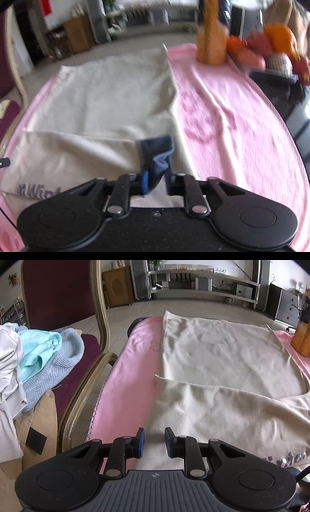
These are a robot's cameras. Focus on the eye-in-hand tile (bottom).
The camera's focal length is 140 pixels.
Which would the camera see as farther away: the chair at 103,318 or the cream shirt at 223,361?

The chair

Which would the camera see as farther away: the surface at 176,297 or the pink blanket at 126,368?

The surface at 176,297

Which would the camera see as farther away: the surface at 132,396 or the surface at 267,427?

The surface at 132,396

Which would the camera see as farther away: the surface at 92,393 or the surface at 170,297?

The surface at 170,297

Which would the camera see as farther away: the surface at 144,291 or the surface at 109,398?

The surface at 144,291

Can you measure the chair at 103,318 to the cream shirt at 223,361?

31.2 centimeters

